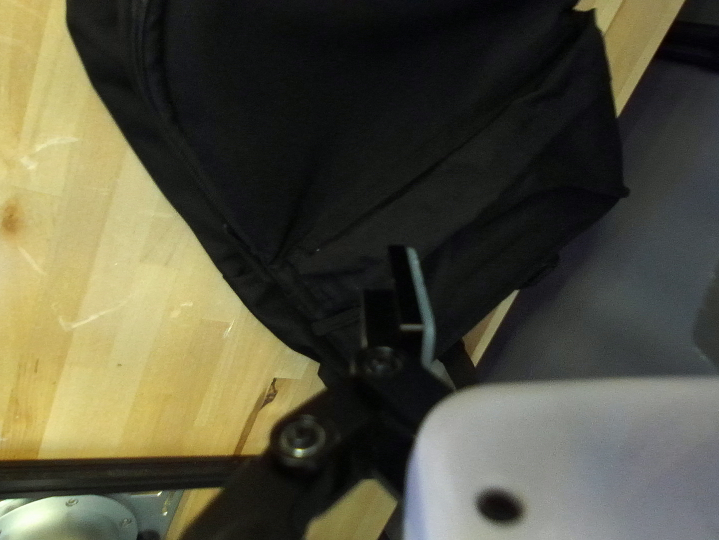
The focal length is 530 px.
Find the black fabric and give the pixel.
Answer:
[339, 130]

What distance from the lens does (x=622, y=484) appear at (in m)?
0.066

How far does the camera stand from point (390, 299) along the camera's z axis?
0.129 meters

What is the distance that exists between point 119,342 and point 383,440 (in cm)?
34.4

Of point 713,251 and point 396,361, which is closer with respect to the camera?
point 396,361

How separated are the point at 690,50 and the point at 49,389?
0.750 m

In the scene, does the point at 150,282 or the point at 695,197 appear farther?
the point at 695,197

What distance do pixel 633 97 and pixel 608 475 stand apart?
0.737 metres

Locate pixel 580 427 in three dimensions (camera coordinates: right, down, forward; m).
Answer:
(0.031, 0.022, 0.073)

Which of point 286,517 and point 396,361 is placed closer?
point 286,517

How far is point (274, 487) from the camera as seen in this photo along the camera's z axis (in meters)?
0.089

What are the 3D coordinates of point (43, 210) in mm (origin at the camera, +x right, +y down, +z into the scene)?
(-201, -38, 329)

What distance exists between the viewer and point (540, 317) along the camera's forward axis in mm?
747

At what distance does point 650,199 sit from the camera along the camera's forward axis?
0.645m

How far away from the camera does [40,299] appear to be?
354 millimetres

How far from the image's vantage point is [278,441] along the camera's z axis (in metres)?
0.093

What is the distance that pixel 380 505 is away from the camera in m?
0.642

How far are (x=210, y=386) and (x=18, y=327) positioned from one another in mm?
154
